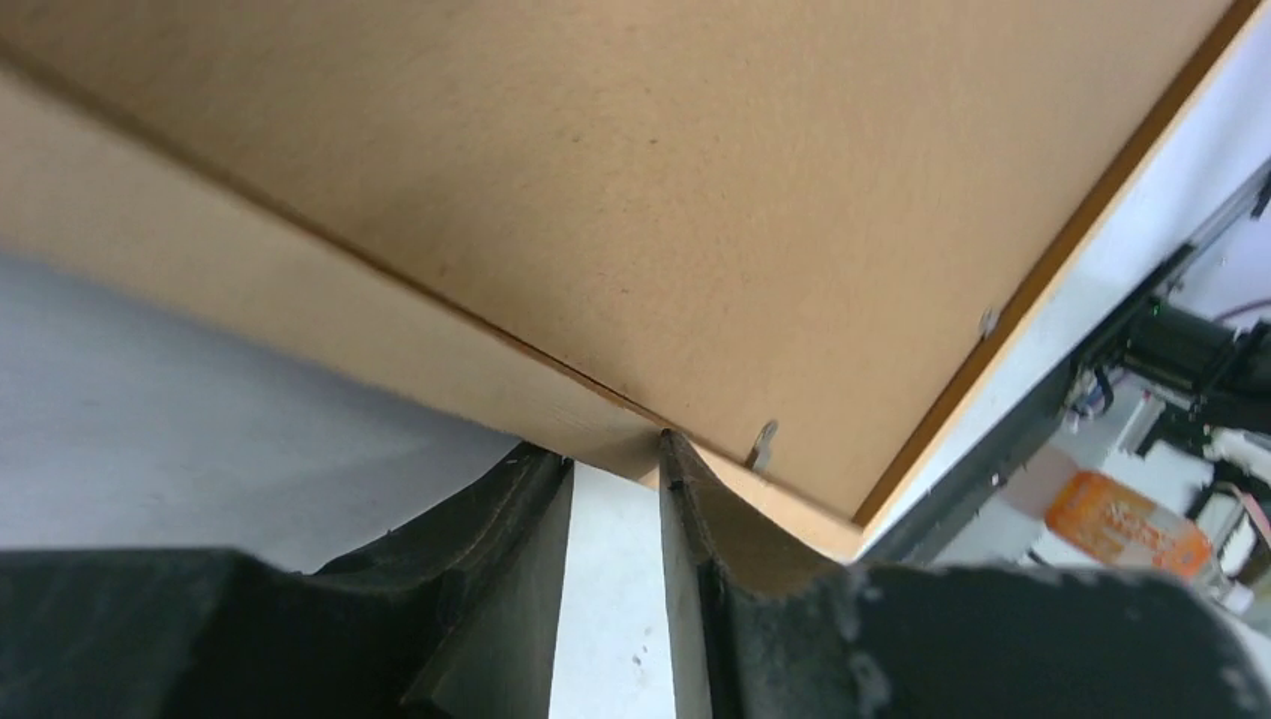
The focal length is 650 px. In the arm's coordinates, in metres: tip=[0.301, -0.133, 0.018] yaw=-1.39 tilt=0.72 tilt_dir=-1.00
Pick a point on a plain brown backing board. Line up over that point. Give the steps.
Plain brown backing board: at (735, 195)
Spot straight below the gripper: (608, 439)
Gap right in the picture ~ 0.046 m
Gap up in the picture ~ 0.044 m
Picture right, in the arm's axes = (cos(yaw), sin(yaw)) = (cos(-1.39), sin(-1.39)) = (0.180, -0.984)
Picture up, in the arm's axes = (-sin(yaw), cos(yaw)) = (0.984, 0.180)
Move = gap right * picture right + gap up * picture up = 0.046 * (0.180, -0.984) + 0.044 * (0.984, 0.180) = (0.052, -0.037) m
Target = tip + move = (0.301, -0.133) + (0.052, -0.037) = (0.353, -0.170) m
Length of the move = sqrt(0.052**2 + (-0.037)**2) = 0.064 m
Lined up already (within 0.02 m)? 0.064 >= 0.02, so no
